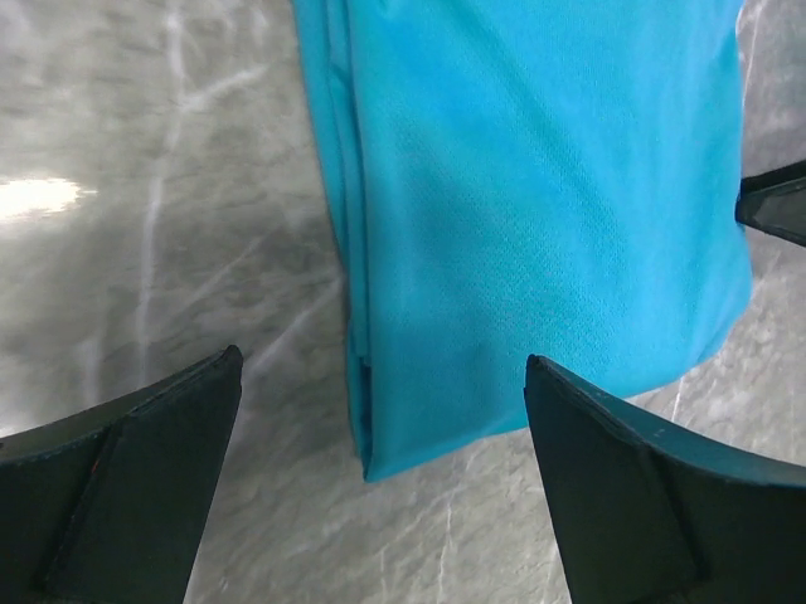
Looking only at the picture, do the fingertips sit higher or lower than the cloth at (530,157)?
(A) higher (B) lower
(B) lower
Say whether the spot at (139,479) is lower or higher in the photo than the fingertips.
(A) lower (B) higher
(A) lower
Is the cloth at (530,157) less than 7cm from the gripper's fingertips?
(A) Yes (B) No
(B) No
